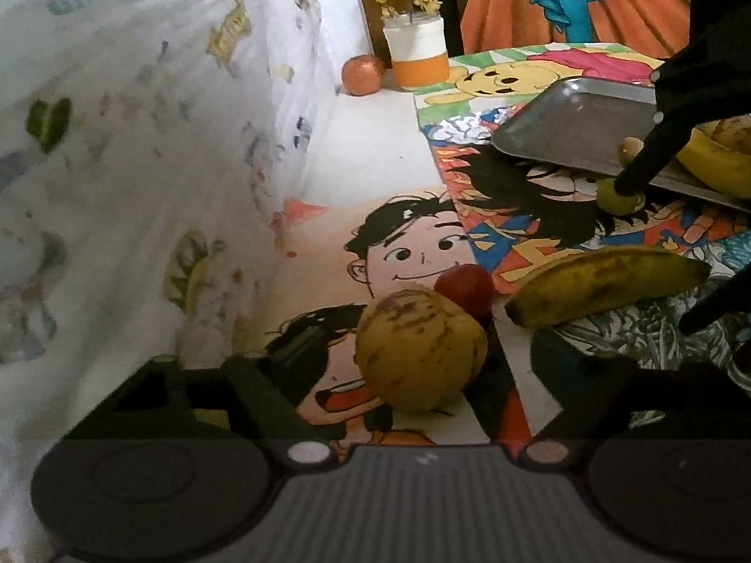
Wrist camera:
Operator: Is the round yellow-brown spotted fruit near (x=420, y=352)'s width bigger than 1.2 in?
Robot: Yes.
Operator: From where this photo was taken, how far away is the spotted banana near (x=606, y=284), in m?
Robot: 0.180
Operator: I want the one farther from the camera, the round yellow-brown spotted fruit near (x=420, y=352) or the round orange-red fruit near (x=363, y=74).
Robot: round orange-red fruit
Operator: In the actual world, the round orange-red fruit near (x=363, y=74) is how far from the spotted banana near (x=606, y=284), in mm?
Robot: 473
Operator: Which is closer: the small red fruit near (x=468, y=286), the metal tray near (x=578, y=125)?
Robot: small red fruit
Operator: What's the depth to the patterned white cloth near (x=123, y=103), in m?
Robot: 0.101
